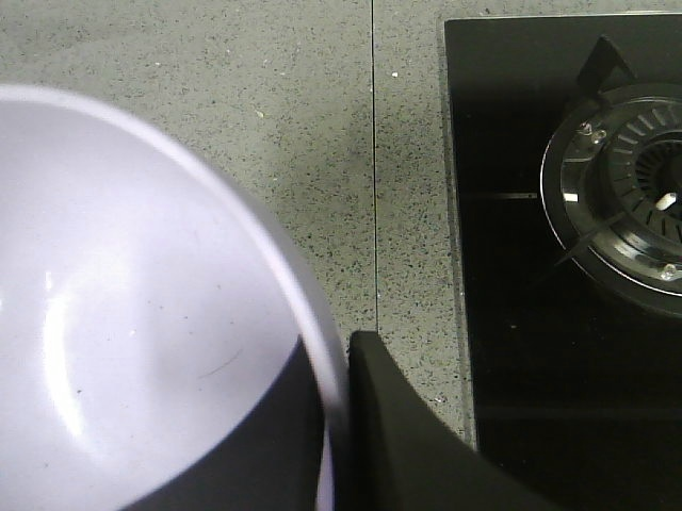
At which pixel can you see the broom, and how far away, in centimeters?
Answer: This photo doesn't show any broom.
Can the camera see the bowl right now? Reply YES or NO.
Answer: YES.
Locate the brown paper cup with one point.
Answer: The camera can't see the brown paper cup from here.
